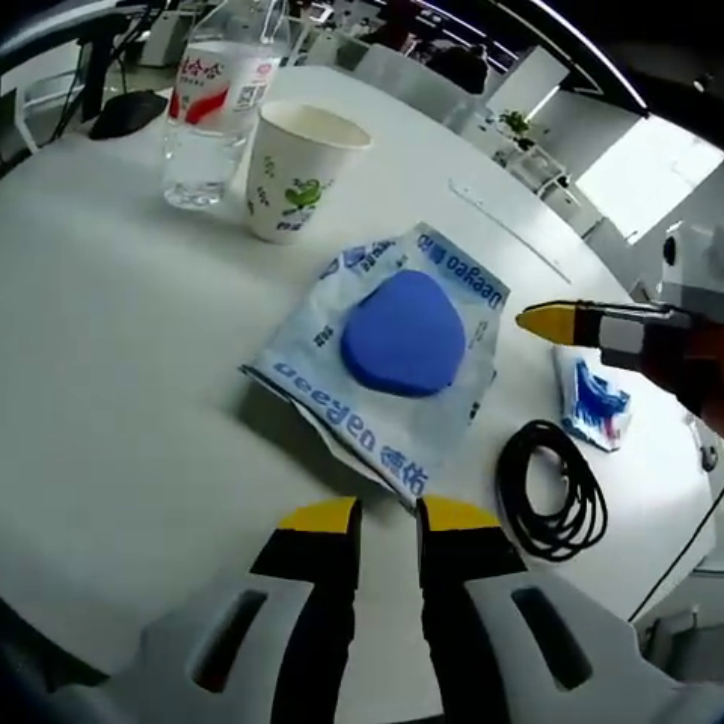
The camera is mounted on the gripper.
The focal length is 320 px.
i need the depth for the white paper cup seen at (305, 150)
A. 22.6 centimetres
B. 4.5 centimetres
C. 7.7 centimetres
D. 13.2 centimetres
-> D. 13.2 centimetres
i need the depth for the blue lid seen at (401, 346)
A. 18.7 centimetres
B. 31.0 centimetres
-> A. 18.7 centimetres
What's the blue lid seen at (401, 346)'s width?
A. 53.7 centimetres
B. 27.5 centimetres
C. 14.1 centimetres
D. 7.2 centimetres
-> D. 7.2 centimetres
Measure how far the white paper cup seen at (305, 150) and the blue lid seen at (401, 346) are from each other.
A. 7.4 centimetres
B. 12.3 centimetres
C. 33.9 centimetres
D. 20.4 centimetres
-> B. 12.3 centimetres
